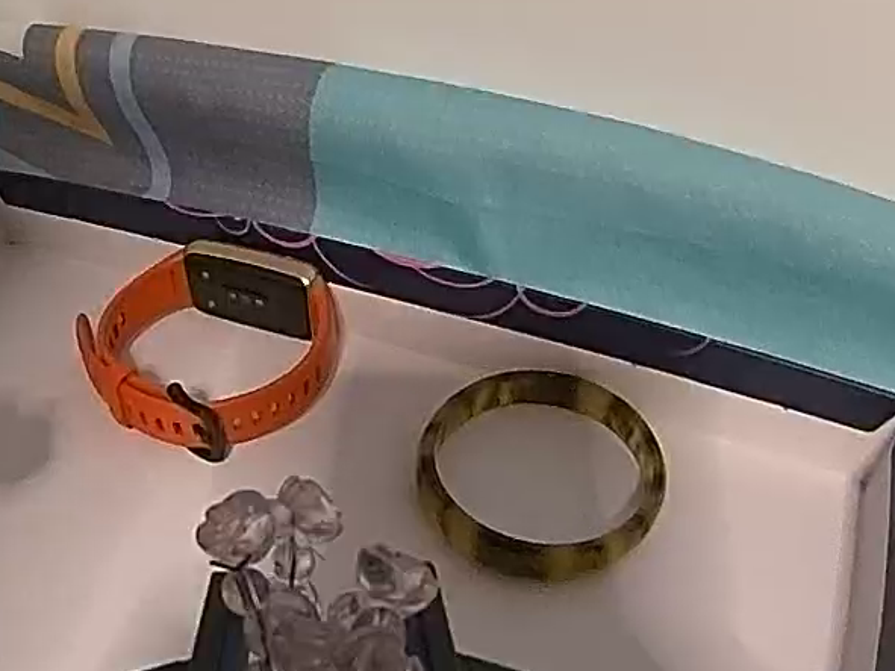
Find the distance between the orange watch at (237, 285) and the camera. I need it in cm. A rough figure will do.

That's 27 centimeters.

What would you say the width of the orange watch at (237, 285) is (cm)? A rough figure will do.

Probably around 7 centimeters.

